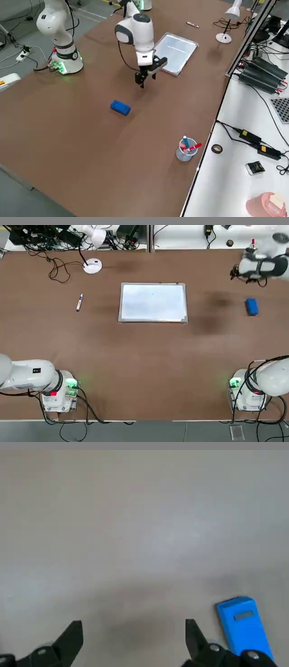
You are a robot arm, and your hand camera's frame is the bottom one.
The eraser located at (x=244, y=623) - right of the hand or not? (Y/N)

Y

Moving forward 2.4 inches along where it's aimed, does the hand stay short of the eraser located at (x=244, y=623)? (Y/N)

Y

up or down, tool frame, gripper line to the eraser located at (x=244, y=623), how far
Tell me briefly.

2.4 inches down in the tool frame.

